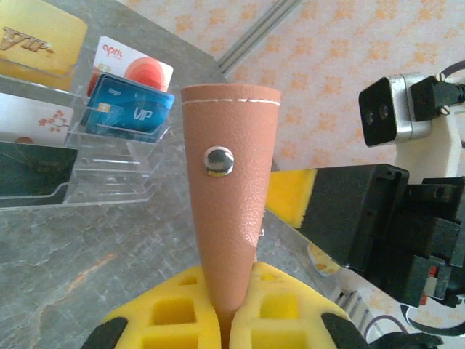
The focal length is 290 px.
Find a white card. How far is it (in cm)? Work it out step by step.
Pixel: (31, 121)
Edges: (28, 142), (37, 100)
Apparent size = sqrt((37 - 28)^2 + (142 - 100)^2) = 43 px
Physical size: about 3.4 cm
Distance = focal length * physical size / apparent size = 290 * 3.4 / 43 = 22.9 cm
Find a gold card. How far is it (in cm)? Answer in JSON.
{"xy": [41, 36], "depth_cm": 21.1}
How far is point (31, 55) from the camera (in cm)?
21.2
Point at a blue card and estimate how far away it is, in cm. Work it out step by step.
Pixel: (126, 109)
Edges: (119, 137), (137, 83)
Apparent size = sqrt((137 - 119)^2 + (137 - 83)^2) = 57 px
Physical size: about 5.7 cm
Distance = focal length * physical size / apparent size = 290 * 5.7 / 57 = 29.0 cm
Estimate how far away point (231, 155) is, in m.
0.061
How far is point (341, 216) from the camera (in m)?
0.154
